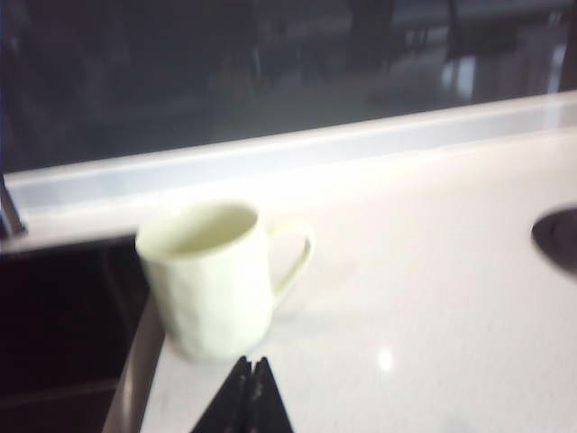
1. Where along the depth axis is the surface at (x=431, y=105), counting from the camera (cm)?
I'd say 62.2 centimeters.
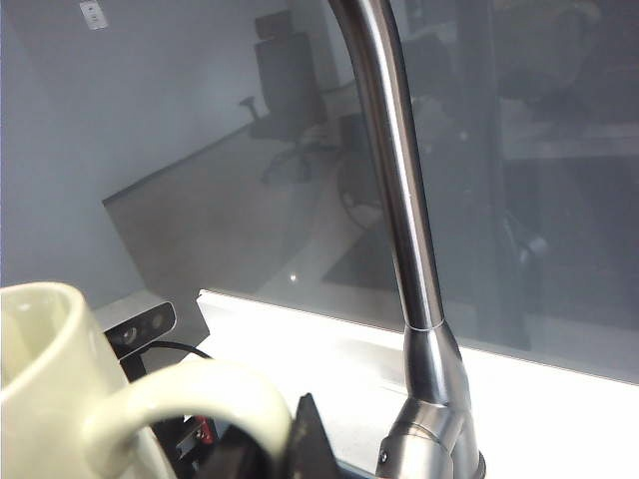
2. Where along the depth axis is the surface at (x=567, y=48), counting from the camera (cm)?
I'd say 23.5 centimeters.
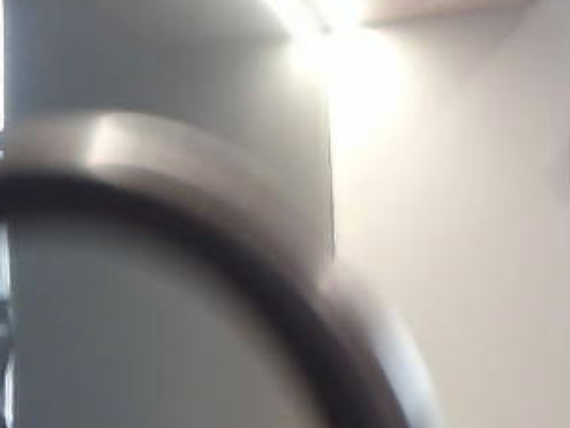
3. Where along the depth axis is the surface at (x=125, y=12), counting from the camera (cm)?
I'd say 73.0 centimeters.
